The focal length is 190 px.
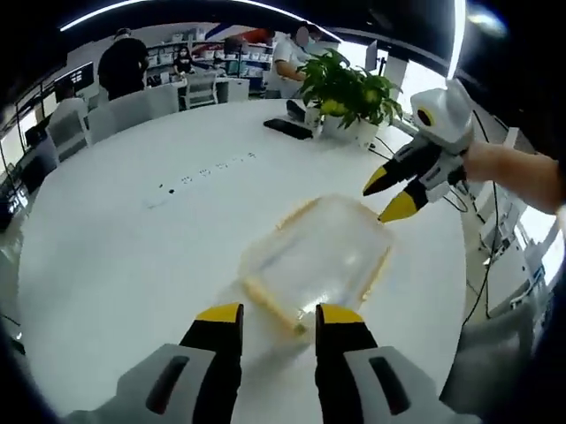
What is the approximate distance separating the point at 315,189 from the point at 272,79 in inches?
47.88

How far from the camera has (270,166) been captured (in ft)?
1.303

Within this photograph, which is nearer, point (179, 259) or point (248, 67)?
point (179, 259)

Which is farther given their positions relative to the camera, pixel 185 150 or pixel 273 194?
pixel 185 150

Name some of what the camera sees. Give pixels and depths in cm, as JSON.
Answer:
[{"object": "potted plant", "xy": [348, 87], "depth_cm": 43.6}]

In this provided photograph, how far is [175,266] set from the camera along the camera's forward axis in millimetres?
205

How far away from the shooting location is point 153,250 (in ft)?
0.695

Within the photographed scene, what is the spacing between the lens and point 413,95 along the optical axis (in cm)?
13.9

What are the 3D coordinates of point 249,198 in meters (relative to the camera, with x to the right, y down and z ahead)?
(-0.051, -0.035, 0.313)

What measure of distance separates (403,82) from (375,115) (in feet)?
18.397

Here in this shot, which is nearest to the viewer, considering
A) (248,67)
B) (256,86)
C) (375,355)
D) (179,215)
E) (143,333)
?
(375,355)

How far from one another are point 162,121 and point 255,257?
0.717m

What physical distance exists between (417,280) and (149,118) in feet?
3.430

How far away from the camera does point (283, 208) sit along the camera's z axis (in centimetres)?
30.8

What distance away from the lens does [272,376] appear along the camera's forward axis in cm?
13.8

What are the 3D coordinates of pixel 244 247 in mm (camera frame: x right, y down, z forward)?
(-47, 38, 244)

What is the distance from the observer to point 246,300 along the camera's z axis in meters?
0.195

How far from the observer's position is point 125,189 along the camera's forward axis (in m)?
0.281
